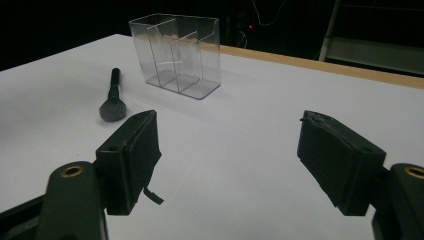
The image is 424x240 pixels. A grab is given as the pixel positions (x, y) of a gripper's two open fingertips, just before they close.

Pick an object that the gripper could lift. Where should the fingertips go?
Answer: [[88, 115], [140, 111]]

